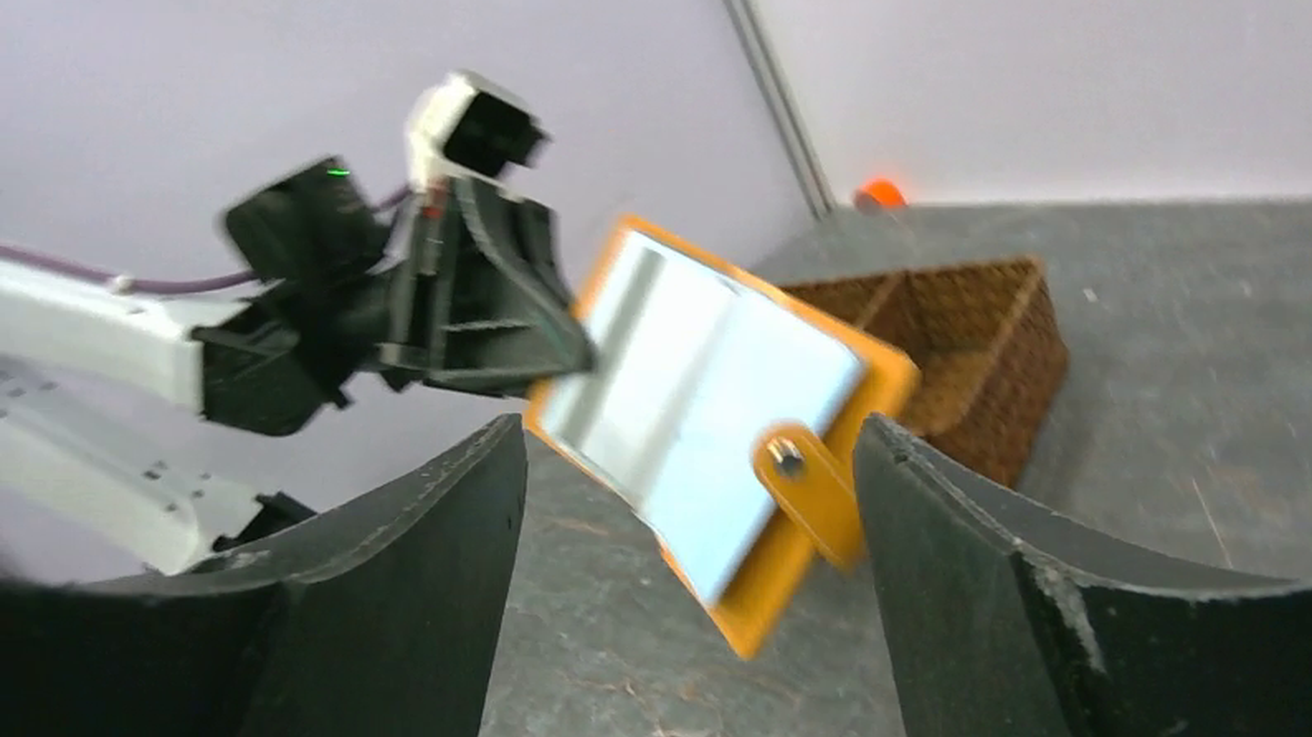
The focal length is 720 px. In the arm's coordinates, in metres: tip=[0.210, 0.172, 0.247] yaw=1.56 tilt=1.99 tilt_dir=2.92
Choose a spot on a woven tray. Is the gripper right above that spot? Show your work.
Woven tray: pixel (965, 314)
Spot straight below the gripper: below the image
Gap right in the image ≈ 0.135 m
Gap up in the image ≈ 0.370 m
Image right, in the arm's axes = (cos(yaw), sin(yaw)) = (cos(1.56), sin(1.56)) = (0.011, 1.000)
Image up, in the arm's axes = (-sin(yaw), cos(yaw)) = (-1.000, 0.011)
Move = gap right × image right + gap up × image up = 0.135 × (0.011, 1.000) + 0.370 × (-1.000, 0.011) = (-0.369, 0.139) m
New position = tip + move = (0.210, 0.172) + (-0.369, 0.139) = (-0.159, 0.311) m
Length of the move = √((-0.369)² + 0.139²) = 0.394 m
Lined up (within 0.02 m)? 0.394 ≥ 0.02, so no
